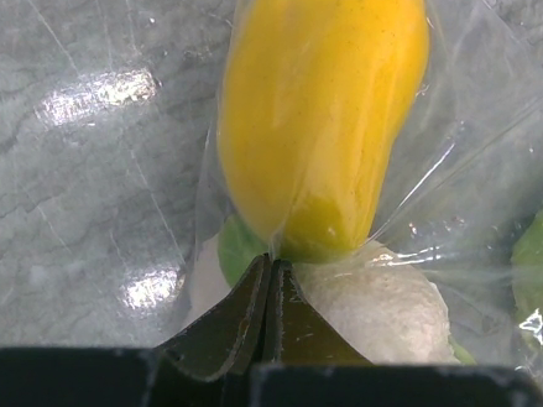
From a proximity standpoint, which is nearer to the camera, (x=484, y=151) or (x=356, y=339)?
(x=356, y=339)

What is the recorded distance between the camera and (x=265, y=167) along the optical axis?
14.6 cm

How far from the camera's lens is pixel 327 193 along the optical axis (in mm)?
138

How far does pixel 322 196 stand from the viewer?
0.139 metres

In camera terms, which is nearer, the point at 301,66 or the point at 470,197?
the point at 301,66

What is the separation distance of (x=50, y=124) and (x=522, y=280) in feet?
0.718

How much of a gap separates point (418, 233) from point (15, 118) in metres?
0.183

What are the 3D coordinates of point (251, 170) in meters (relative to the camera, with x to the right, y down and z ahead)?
(-0.006, -0.010, 0.149)

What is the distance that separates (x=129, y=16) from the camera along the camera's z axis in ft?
0.625

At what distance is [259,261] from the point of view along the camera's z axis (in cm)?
13.9

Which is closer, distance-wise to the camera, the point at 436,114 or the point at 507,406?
the point at 507,406

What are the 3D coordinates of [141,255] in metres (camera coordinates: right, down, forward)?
(-0.056, 0.023, 0.212)

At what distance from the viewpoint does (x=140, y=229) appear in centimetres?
20.9

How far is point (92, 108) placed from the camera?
0.642 ft

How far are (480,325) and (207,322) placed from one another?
20.2 cm

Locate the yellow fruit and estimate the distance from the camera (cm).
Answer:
(320, 85), 14.0 cm

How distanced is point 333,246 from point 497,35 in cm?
14.2

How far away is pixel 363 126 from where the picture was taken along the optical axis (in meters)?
0.140
